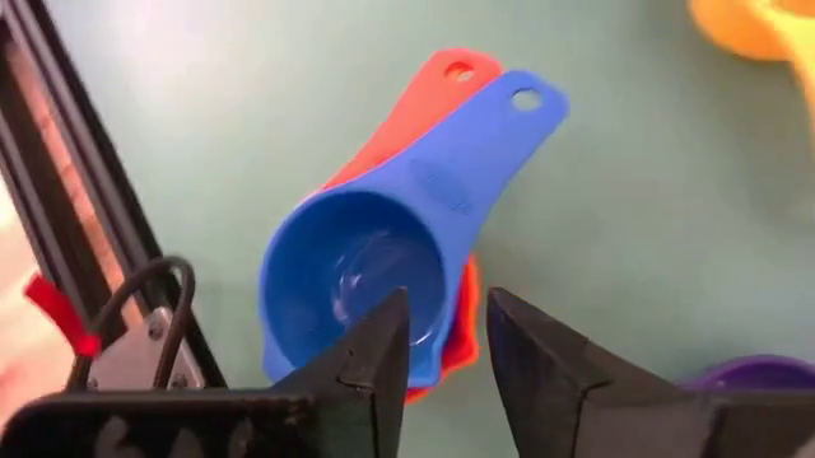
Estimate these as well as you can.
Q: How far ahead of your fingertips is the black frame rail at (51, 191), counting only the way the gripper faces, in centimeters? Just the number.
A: 16.3
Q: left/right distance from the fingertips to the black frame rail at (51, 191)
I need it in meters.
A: 0.247 to the left
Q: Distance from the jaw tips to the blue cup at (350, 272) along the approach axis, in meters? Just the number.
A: 0.050
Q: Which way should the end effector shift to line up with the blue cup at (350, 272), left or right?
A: left
